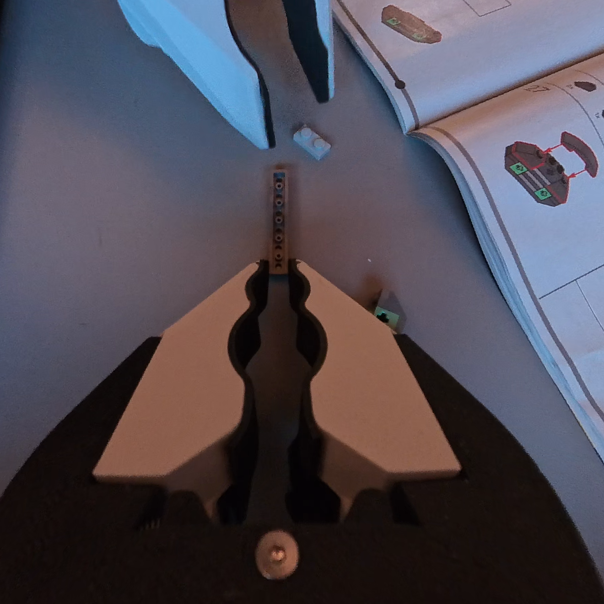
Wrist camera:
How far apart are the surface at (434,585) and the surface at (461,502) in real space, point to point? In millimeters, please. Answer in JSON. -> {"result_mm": 17}
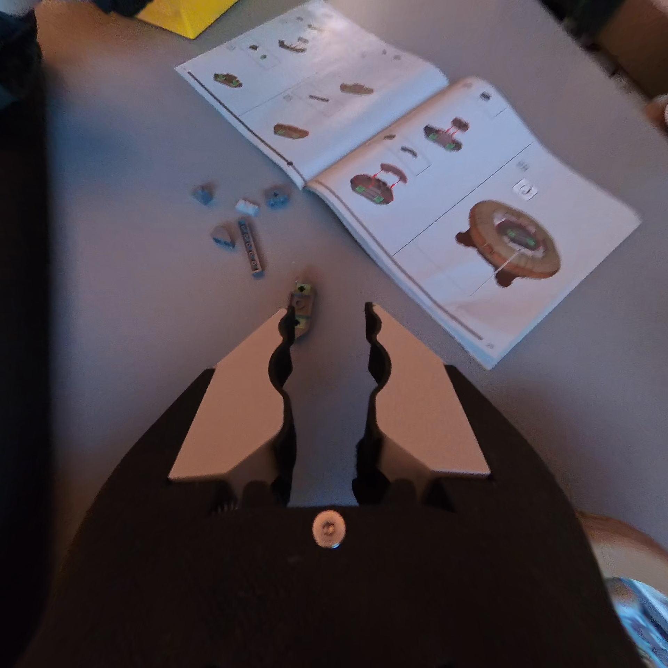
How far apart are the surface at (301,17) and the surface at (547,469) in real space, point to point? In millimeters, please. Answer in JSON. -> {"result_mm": 434}
